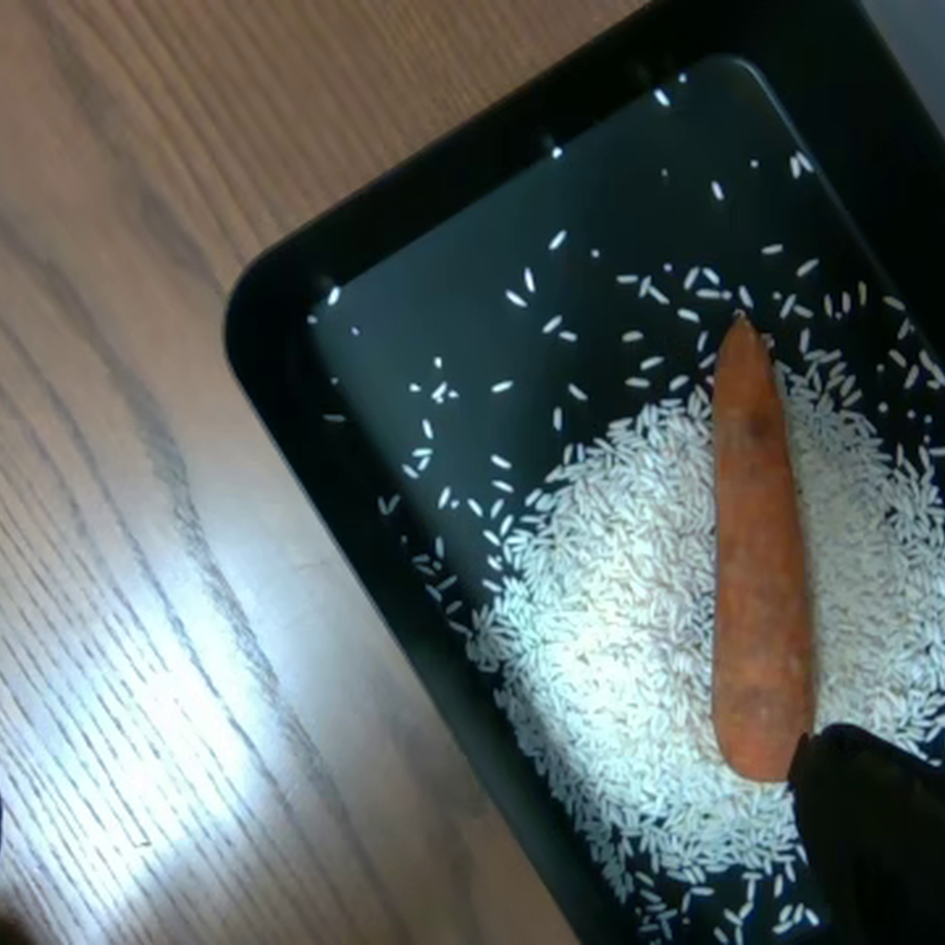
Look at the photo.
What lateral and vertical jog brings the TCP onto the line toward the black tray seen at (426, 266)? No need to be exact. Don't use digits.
right twelve millimetres and up fifteen millimetres
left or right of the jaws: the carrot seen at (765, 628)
right
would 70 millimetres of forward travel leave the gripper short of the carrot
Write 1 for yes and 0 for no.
1
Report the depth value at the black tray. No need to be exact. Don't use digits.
two hundred sixty millimetres
